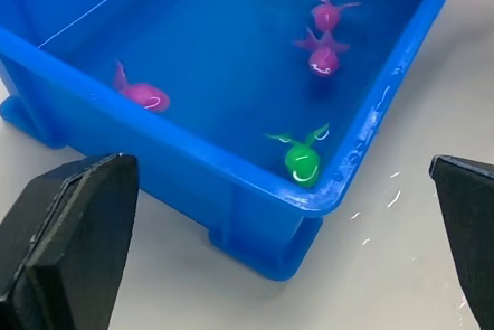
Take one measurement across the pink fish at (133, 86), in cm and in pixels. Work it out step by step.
Real size ≈ 3.7 cm
Edges: (115, 74), (166, 109)
Size in the image = sqrt((166 - 115)^2 + (109 - 74)^2) = 62 px
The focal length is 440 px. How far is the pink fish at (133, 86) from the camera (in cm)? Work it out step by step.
Depth = focal length * real size / size in the image = 440 * 3.7 / 62 = 26.3 cm
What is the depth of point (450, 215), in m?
0.091
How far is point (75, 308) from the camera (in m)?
0.062
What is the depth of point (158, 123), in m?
0.161
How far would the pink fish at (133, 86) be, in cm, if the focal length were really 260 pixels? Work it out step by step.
Depth = focal length * real size / size in the image = 260 * 3.7 / 62 = 15.5 cm
